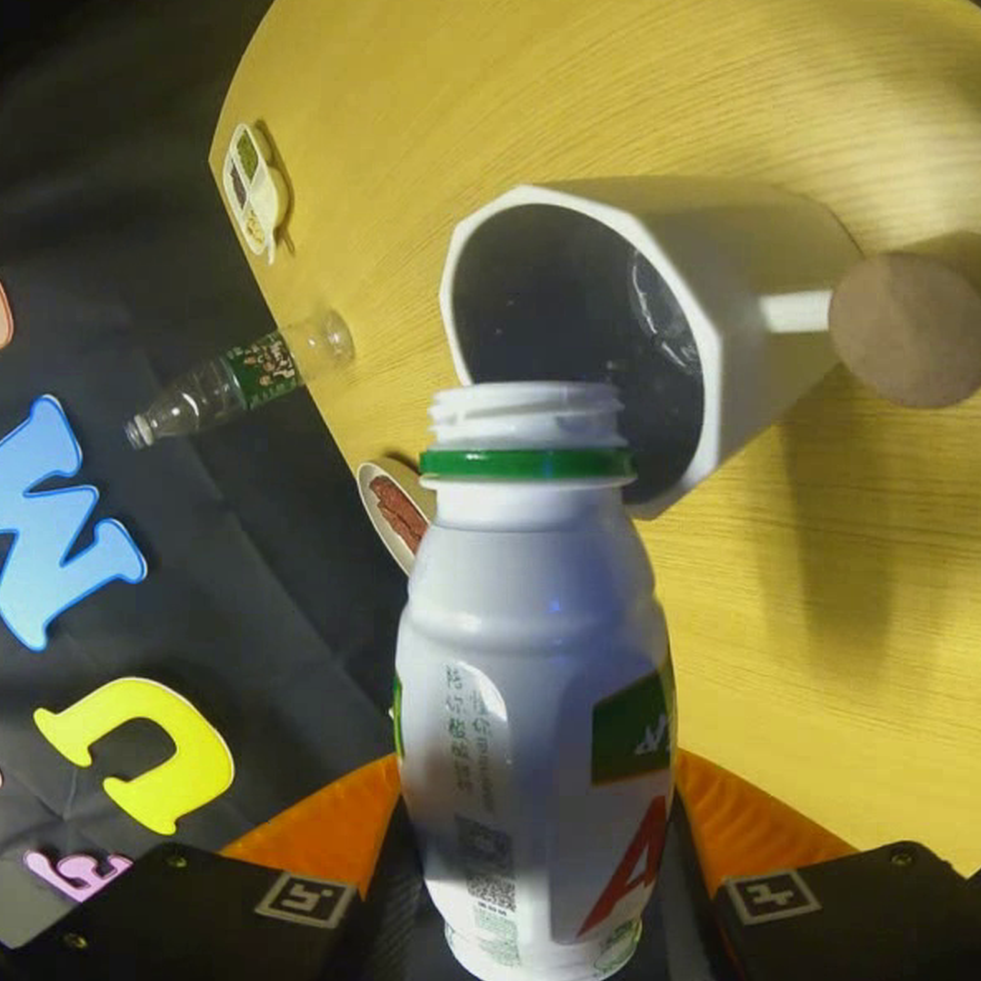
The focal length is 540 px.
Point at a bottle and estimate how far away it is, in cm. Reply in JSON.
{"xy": [535, 698], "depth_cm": 8.1}
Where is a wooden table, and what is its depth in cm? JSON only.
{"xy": [965, 616], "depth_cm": 21.8}
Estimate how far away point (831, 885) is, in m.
0.062
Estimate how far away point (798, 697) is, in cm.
35.2
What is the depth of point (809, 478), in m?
0.248
